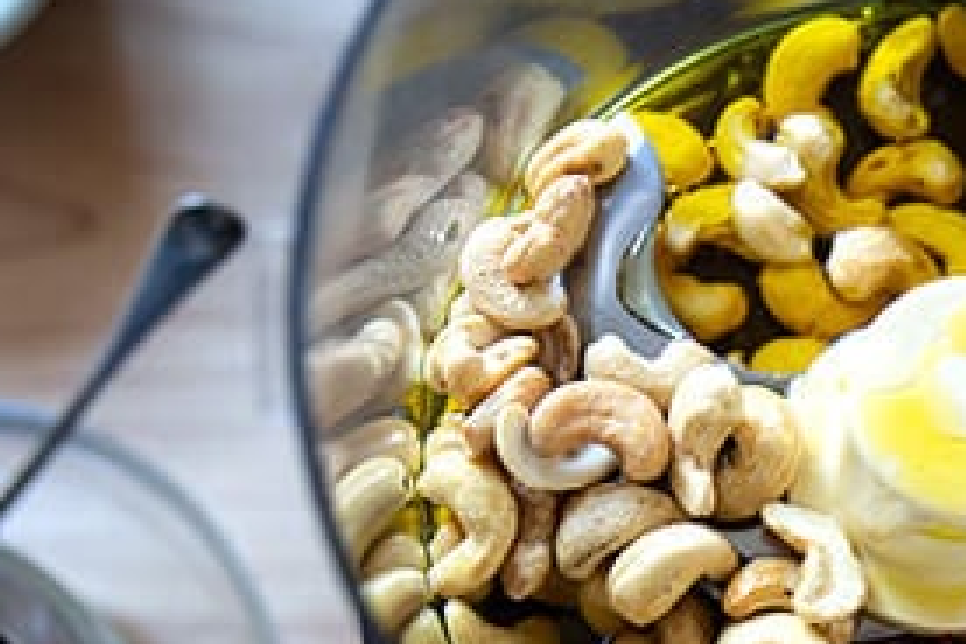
Is the metal spoon seen at [134, 327] or is the cashew nut seen at [474, 523] the farther one from the camera? Answer: The metal spoon
How far away does the whole cashew seen at [729, 446] sit from the point where this was shot in millimeters? Answer: Roughly 519 mm
How wide does the hand have to open to take the cashew nut seen at [474, 523] in millimeters? Answer: Roughly 15 mm
From the image, estimate how long the cashew nut seen at [474, 523] really is. (in millimeters) Answer: Roughly 23 mm
